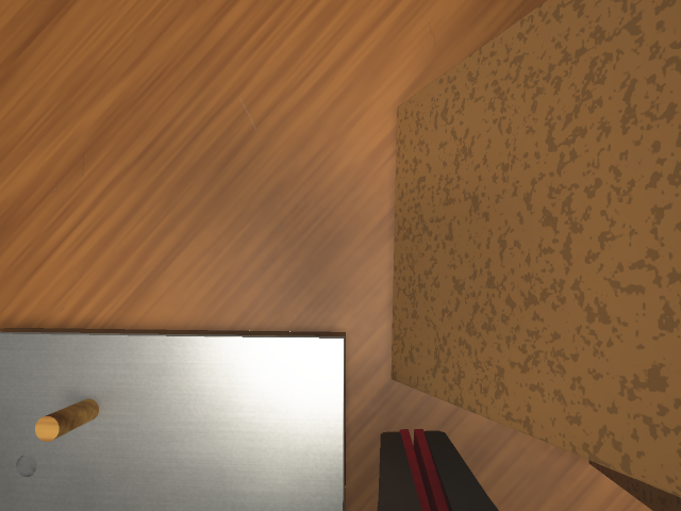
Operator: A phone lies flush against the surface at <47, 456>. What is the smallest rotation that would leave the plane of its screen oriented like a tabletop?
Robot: around 0°
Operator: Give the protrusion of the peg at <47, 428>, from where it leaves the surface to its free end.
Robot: around 0.7 inches
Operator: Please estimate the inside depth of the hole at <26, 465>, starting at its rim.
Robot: around 0.2 inches
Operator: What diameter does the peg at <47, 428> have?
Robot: around 0.2 inches
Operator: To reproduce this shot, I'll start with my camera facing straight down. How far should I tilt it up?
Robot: around 4°
